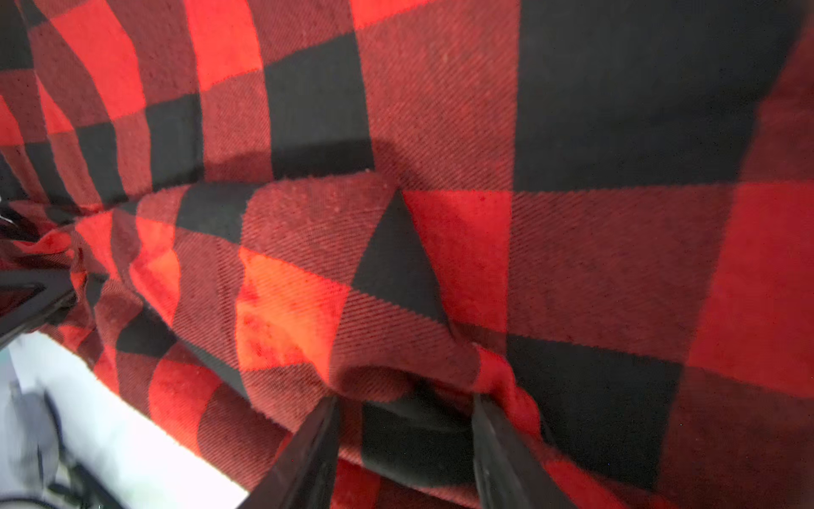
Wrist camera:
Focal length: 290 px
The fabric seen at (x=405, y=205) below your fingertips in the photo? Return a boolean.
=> false
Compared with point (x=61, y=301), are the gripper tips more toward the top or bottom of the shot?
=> bottom
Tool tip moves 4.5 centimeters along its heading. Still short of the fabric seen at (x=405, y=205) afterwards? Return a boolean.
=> false
